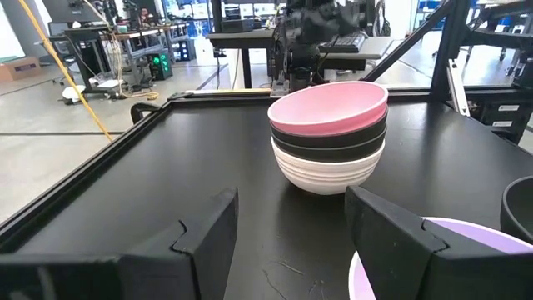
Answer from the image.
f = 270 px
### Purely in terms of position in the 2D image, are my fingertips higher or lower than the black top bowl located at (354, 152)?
lower

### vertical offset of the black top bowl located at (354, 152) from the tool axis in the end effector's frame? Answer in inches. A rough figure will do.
2 inches down

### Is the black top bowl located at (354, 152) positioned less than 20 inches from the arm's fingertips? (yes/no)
yes

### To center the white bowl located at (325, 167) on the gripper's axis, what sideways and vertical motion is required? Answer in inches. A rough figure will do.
2 inches to the right, 3 inches down

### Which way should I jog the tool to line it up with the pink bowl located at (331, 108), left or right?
right

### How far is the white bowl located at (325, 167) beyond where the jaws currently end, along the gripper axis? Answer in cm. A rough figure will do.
19 centimetres

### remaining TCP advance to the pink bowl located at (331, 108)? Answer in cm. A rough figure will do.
31 centimetres

